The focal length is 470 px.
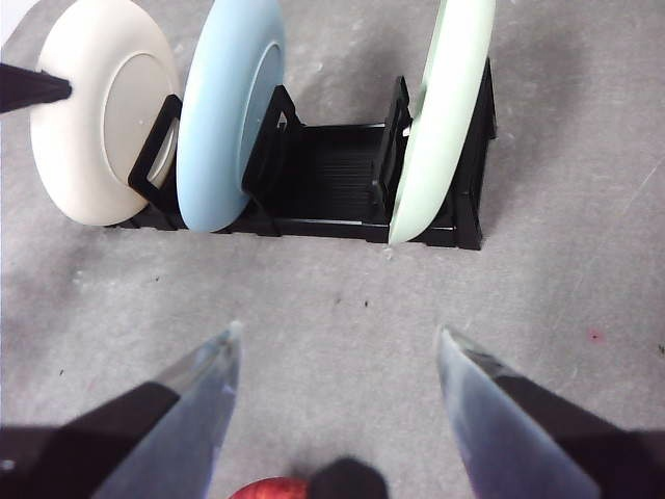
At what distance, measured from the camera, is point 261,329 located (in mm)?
392

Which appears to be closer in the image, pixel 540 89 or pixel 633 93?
pixel 633 93

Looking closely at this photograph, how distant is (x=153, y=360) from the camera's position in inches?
16.25

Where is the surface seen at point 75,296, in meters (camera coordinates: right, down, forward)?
(-0.271, 0.050, 0.480)

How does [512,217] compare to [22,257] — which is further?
[22,257]

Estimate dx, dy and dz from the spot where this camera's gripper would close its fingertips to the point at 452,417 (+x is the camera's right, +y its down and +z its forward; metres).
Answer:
(0.028, 0.017, -0.015)

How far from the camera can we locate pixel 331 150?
449mm

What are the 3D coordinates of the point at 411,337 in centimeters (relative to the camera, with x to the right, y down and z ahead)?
(5.3, 6.6, 34.6)

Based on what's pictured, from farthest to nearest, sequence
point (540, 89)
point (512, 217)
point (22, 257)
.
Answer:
1. point (22, 257)
2. point (540, 89)
3. point (512, 217)

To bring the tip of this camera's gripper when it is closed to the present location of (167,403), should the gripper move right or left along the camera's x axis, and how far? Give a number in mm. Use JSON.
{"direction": "left", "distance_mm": 32}

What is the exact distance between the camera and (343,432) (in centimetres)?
33.2

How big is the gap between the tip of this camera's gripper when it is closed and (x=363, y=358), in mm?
225

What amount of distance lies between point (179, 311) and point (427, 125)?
0.986ft

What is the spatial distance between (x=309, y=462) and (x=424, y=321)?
0.129 metres

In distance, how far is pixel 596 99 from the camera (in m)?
0.381

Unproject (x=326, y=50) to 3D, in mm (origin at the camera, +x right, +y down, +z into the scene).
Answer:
(-16, -221, 524)

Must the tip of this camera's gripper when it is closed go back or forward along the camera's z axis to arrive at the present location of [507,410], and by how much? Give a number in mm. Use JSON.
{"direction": "back", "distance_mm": 43}

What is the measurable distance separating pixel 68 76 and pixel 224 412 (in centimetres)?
32.6

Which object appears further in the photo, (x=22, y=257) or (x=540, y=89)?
(x=22, y=257)

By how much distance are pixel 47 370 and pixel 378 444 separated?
1.085 feet

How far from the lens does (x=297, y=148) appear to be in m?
0.451

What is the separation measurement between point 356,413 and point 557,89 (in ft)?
1.019

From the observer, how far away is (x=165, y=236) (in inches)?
18.82

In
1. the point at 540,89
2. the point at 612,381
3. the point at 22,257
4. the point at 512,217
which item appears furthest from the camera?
the point at 22,257

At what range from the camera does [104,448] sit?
0.066 metres

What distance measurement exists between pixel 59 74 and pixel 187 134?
0.134 meters

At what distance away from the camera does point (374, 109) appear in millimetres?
461
